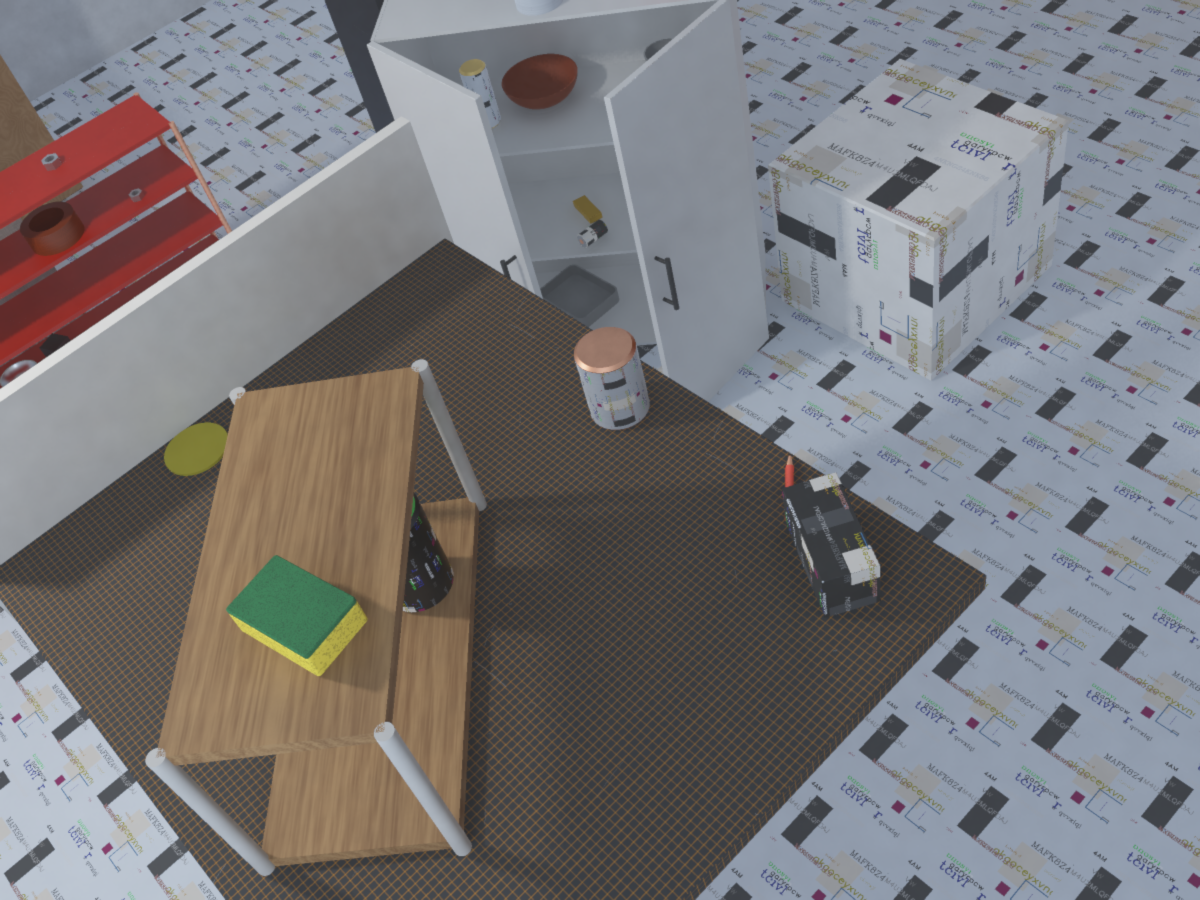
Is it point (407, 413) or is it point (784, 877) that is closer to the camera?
point (407, 413)

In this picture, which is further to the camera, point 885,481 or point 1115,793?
point 885,481

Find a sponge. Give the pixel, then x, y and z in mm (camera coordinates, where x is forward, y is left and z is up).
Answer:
(297, 614), at (1072, 260, -142)

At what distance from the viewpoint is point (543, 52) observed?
101.32 inches

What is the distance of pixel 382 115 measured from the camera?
9.192 feet

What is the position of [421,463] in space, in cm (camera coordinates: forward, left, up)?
(153.6, 22.0, -1.7)

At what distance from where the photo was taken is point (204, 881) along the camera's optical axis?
219.5 centimetres

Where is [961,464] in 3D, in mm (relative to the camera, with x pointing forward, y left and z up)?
(2463, -715, -29)

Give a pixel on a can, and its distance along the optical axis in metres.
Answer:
(612,378), 1.437 metres

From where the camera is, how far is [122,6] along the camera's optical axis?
4110mm

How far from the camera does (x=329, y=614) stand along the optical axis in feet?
3.50

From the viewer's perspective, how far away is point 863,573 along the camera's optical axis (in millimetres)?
1247

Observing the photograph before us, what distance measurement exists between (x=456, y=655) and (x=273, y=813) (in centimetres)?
24.0

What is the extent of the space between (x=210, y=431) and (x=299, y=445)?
0.44 m

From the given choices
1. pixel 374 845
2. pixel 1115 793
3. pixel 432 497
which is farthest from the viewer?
pixel 1115 793

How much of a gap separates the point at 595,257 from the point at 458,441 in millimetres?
1686

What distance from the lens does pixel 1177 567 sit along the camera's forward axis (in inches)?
87.85

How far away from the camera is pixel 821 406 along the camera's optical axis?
8.611ft

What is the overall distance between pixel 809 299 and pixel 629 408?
4.497 feet
